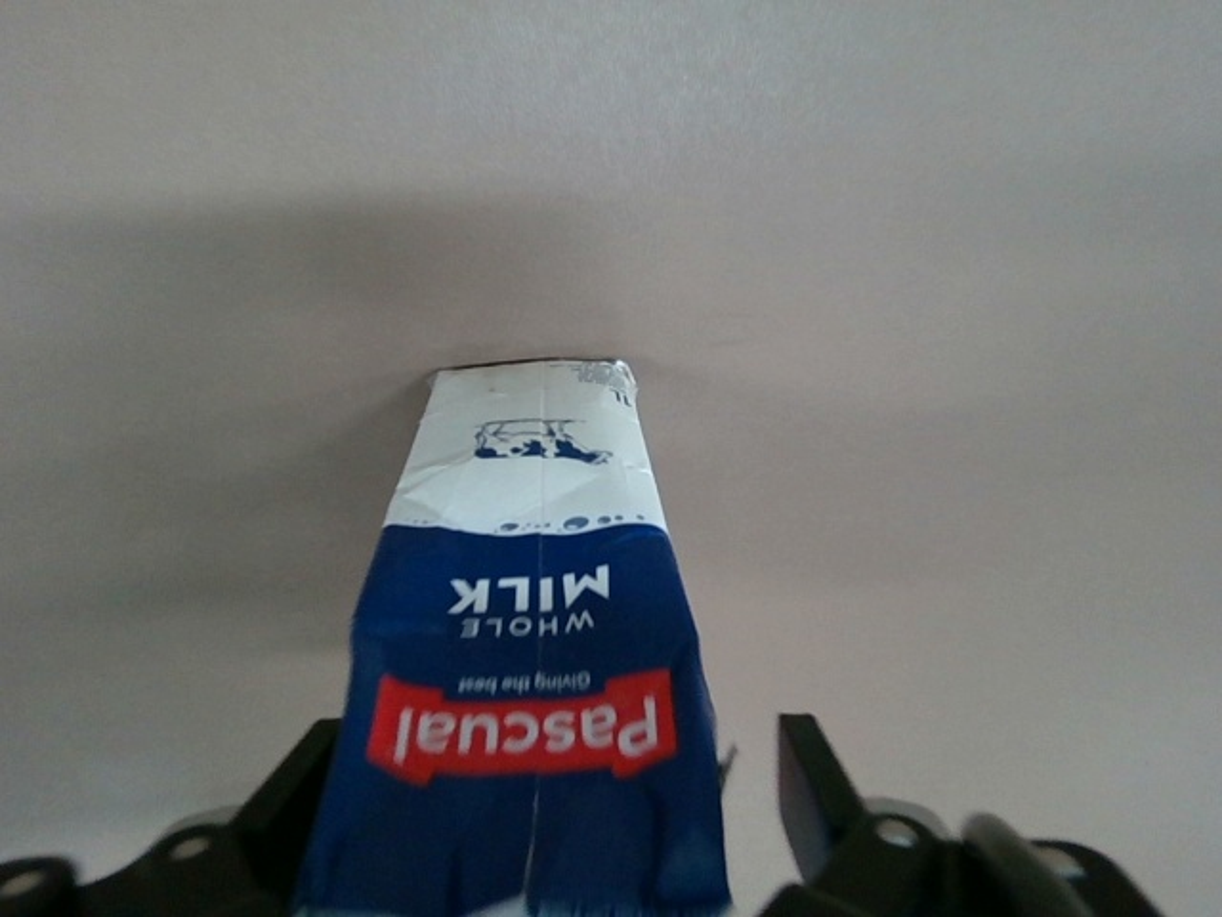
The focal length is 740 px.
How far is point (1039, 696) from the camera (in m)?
0.393
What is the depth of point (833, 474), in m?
0.321
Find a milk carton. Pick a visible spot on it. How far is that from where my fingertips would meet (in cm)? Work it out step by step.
Where the fingertips would meet: at (566, 730), depth ≈ 16.4 cm
Milk carton: at (524, 768), depth ≈ 12.6 cm
Forward = object depth - fingertip depth = 12.6 - 16.4 = -3.8 cm
Right of the fingertips ≈ -0.5 cm
Down from the fingertips ≈ -0.7 cm
Total distance = sqrt(forward^2 + right^2 + down^2) = sqrt((-3.8)^2 + (-0.5)^2 + (-0.7)^2) = 3.9 cm
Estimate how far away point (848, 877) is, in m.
0.095
